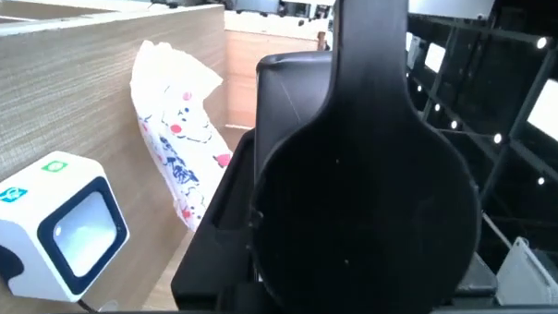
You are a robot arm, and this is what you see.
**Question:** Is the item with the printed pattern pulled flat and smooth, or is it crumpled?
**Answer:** It is somewhat crumpled, with visible creases.

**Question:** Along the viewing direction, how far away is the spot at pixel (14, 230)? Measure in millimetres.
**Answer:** 240 mm

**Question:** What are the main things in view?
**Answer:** There is a white boxy device with a dark-framed window, a white plastic bag with red and blue prints, wood-look panels, a large black rounded part in front, and a dark grid-like structure on the right.

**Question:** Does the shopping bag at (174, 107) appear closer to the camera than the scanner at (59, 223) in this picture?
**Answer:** Nope

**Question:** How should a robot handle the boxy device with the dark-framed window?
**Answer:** Hold it gently by its sides, keep off the window, and mind the cable that seems to run from its base.

